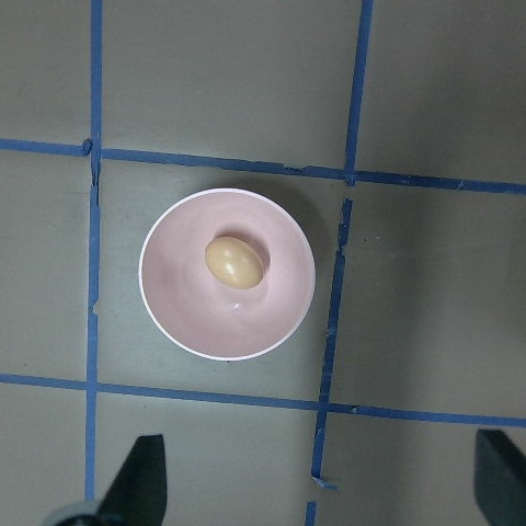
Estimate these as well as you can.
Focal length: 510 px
Operator check: the egg at (235,264) left or right of TCP?
A: left
B: right
A
Measured only along the gripper's pointing direction, how far away from the fingertips is the egg at (235,264)?
A: 516 millimetres
B: 301 millimetres
B
Vertical misalignment, gripper frame, to the egg at (235,264): how much and which way?
A: up 24 millimetres
B: down 24 millimetres
A
